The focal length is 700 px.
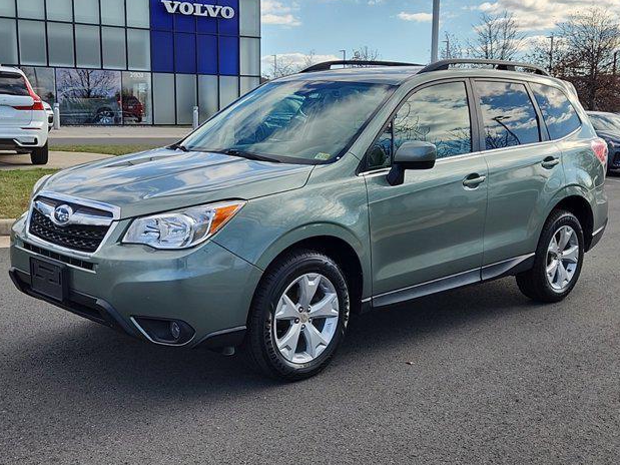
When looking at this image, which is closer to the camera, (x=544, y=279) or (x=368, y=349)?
(x=368, y=349)

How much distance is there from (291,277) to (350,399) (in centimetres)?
75

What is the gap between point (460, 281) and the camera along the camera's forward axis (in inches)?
193

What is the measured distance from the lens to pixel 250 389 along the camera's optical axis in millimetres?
3946

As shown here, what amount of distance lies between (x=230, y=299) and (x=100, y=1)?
33636 mm

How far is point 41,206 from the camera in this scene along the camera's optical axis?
401cm

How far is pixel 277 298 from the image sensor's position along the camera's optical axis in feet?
12.5

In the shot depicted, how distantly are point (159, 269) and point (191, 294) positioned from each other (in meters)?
0.20

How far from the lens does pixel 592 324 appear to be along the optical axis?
5.31 meters

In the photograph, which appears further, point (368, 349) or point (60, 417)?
point (368, 349)

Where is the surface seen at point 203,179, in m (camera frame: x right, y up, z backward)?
(-0.59, 0.29, -3.86)

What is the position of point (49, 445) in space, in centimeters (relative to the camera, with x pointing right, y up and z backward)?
(-121, -99, -326)

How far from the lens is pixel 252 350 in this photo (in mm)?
3813

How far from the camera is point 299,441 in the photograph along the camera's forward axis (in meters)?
3.36

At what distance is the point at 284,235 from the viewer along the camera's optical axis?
3762 mm

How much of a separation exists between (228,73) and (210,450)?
119ft

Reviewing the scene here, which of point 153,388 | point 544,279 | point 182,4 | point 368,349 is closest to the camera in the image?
point 153,388

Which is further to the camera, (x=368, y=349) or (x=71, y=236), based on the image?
(x=368, y=349)

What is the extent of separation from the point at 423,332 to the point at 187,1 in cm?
3369

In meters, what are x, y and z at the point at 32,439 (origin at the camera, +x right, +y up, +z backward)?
(-1.31, -0.98, -3.31)

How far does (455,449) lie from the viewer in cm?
331

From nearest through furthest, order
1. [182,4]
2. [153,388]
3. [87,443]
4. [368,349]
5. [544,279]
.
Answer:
[87,443] < [153,388] < [368,349] < [544,279] < [182,4]

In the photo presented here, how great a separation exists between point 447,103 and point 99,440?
3.14 m
